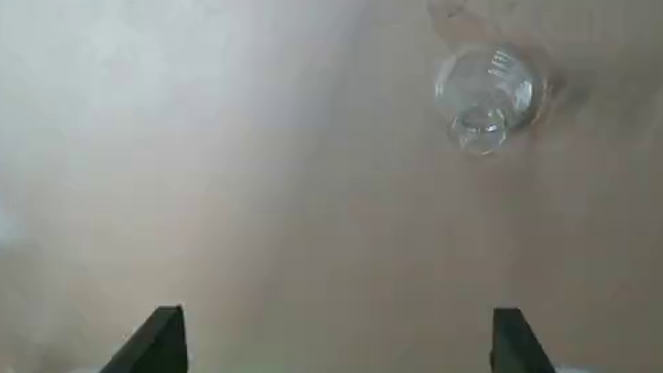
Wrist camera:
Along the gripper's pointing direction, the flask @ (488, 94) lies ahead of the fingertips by 33 cm.
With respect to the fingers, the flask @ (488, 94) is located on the right.
